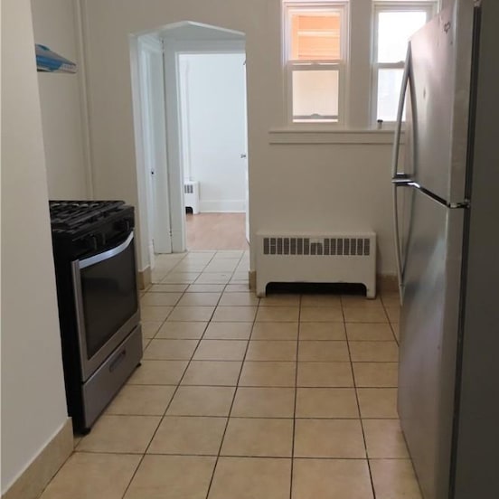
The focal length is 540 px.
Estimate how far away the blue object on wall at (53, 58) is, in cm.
253.9
